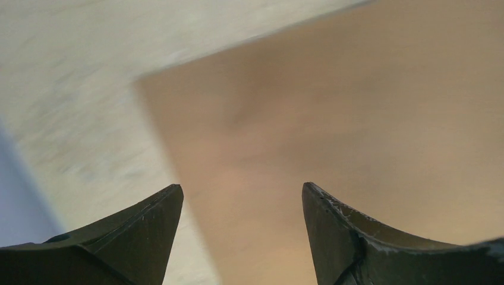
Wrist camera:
tool tip to the brown backing board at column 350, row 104, distance please
Use inches.
It measures 4.5 inches.
